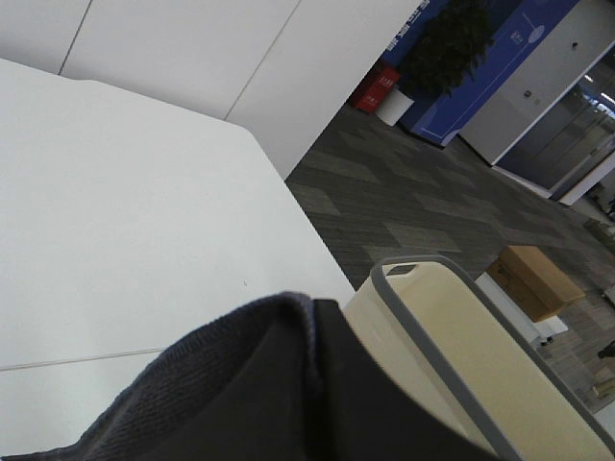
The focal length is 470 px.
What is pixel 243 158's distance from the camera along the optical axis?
3.505ft

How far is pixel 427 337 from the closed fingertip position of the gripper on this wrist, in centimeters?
42.3

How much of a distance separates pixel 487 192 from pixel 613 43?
2.51 metres

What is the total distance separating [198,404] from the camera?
0.12 meters

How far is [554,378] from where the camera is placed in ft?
2.15

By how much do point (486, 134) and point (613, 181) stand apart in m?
1.81

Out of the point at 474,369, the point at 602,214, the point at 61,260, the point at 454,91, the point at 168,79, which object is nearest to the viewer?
the point at 61,260

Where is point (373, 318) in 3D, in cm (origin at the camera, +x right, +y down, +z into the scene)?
(7.9, 12.8, 55.6)

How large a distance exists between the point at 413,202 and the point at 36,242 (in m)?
3.48

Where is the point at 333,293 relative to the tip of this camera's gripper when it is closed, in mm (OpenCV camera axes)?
(52, 124, 753)

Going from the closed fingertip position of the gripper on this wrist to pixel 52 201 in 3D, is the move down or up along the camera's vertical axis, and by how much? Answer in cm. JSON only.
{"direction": "up", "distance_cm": 4.2}

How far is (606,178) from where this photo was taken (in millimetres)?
6632

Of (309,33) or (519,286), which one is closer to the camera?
(309,33)

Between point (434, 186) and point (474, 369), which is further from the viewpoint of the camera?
point (434, 186)

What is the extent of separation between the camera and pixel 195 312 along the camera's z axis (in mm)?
633

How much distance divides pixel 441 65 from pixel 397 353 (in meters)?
4.99

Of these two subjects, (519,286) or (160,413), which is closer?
(160,413)

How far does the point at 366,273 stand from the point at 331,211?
1.603 feet

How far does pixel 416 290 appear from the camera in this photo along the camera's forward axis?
73.5 centimetres

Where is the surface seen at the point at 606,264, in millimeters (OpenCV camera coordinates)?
(3893, 718, 6194)

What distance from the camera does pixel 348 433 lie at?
0.211 feet

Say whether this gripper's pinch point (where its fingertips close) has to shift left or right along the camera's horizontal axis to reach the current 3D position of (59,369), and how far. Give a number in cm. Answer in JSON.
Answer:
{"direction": "left", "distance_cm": 24.2}

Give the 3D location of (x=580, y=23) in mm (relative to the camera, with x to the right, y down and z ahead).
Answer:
(3459, -2337, 6017)

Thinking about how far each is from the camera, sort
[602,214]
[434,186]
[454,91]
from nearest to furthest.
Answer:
[434,186] < [454,91] < [602,214]

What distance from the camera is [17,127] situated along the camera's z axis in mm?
698

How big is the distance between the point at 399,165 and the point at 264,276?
12.272 ft

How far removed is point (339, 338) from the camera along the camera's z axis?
0.10 meters
